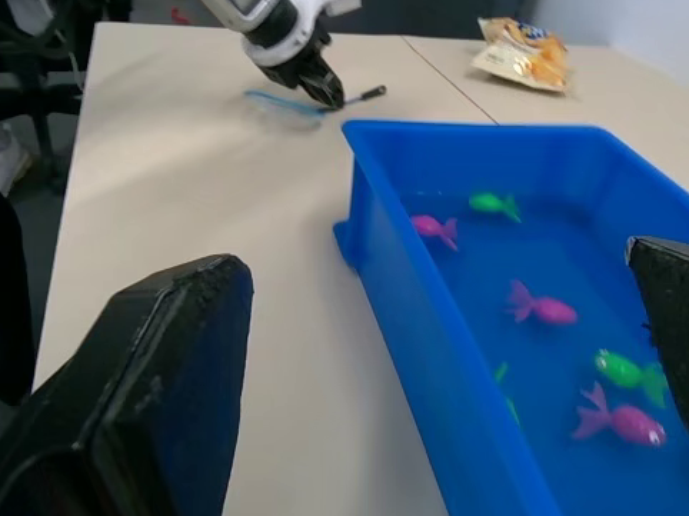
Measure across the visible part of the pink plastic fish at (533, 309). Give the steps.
Real size ≈ 3.5 cm
Edge pixels: (509, 297), (562, 323)
Apparent size = √((562 - 509)² + (323 - 297)²) = 59 px
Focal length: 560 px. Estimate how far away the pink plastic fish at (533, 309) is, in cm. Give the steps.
Distance = focal length · real size / apparent size = 560 · 3.5 / 59 = 33.2 cm
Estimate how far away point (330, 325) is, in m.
0.301
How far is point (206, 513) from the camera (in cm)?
6.9
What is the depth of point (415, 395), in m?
0.258
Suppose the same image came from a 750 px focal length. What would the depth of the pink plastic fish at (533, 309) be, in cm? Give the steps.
Distance = focal length · real size / apparent size = 750 · 3.5 / 59 = 44.5 cm
